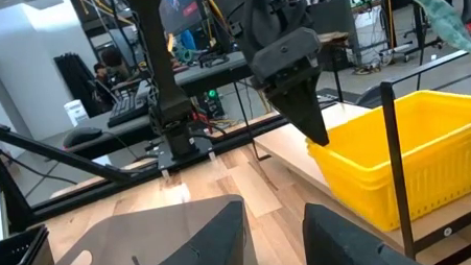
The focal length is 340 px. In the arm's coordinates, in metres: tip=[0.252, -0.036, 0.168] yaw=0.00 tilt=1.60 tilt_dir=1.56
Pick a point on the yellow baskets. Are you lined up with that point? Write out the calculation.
Yellow baskets: pixel (422, 159)
Going straight down, the gripper lands: below the picture
Error right in the picture ≈ 0.112 m
Error up in the picture ≈ 0.151 m
Picture right, in the arm's axes = (cos(yaw), sin(yaw)) = (cos(0.00), sin(0.00)) = (1.000, 0.000)
Picture up, in the arm's axes = (-sin(yaw), cos(yaw)) = (0.000, 1.000)
Move = error right · picture right + error up · picture up = 0.112 · (1.000, 0.000) + 0.151 · (0.000, 1.000) = (0.112, 0.151) m
New position = tip + move = (0.252, -0.036) + (0.112, 0.151) = (0.364, 0.115) m
Length of the move = √(0.112² + 0.151²) = 0.188 m
Lined up (within 0.02 m)? 0.188 ≥ 0.02, so no
